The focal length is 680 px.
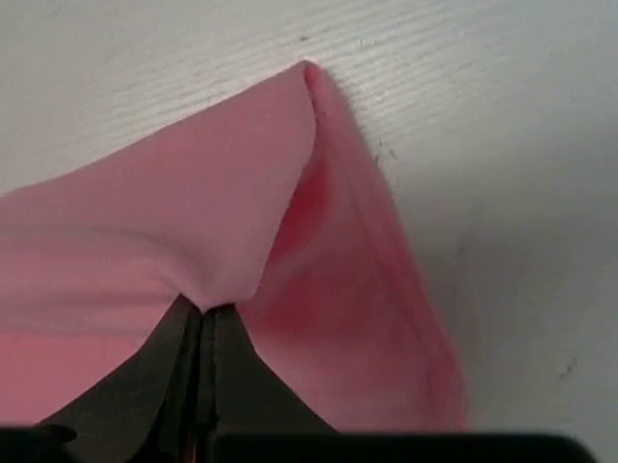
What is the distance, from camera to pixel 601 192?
0.241m

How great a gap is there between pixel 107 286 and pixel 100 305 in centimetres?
1.0

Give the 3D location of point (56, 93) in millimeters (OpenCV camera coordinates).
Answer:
(-101, -55, 263)

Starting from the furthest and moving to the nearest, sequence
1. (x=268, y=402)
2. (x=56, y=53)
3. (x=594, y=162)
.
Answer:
(x=56, y=53) → (x=594, y=162) → (x=268, y=402)

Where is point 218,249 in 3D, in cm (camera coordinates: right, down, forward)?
(-3.2, 0.6, 23.5)

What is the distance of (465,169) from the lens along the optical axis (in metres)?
0.246

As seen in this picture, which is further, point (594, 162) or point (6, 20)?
point (6, 20)

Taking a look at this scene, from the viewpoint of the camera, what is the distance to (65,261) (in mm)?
250

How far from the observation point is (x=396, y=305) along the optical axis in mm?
253

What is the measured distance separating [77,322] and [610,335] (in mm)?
194

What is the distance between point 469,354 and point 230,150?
114 mm

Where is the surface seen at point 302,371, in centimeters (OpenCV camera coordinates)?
(-0.3, 5.1, 25.0)

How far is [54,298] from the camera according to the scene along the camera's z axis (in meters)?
0.253

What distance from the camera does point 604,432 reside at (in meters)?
0.251

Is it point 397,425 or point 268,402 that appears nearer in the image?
point 268,402

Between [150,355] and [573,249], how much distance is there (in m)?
0.184

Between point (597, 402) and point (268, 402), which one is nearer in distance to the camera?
point (268, 402)

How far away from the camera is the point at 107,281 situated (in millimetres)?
244

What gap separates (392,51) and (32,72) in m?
0.141

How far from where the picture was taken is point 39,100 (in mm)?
264

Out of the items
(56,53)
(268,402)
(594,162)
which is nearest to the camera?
(268,402)

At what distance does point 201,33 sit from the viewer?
252 millimetres
